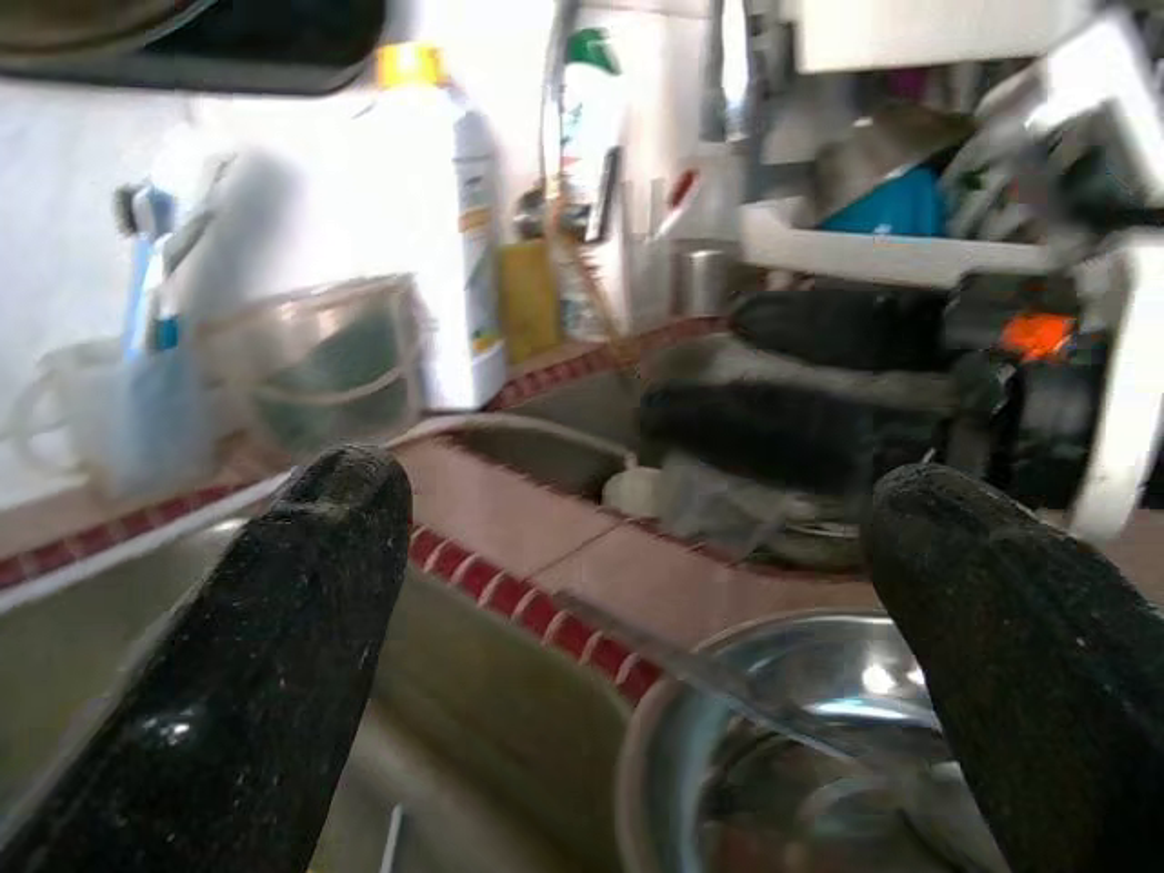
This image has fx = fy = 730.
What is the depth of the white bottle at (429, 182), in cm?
45.3
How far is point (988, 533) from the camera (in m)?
0.077
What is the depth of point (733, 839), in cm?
19.7
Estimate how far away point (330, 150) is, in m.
0.490
